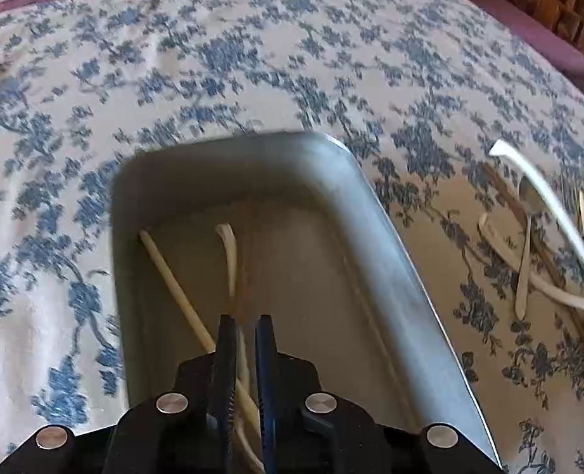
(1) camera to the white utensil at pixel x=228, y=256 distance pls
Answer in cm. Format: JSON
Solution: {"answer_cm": 21.0}
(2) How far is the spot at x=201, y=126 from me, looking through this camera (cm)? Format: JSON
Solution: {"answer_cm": 28.3}
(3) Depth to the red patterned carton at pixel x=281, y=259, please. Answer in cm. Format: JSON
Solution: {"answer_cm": null}
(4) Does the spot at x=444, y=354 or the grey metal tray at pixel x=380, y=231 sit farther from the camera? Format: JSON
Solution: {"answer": "grey metal tray at pixel x=380, y=231"}
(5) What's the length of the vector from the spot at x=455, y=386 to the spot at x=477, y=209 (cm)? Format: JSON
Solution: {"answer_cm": 16.8}
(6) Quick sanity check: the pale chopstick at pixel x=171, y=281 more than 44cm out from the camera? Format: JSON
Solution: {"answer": false}
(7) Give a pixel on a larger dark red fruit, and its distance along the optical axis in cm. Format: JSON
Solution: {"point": null, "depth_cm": null}
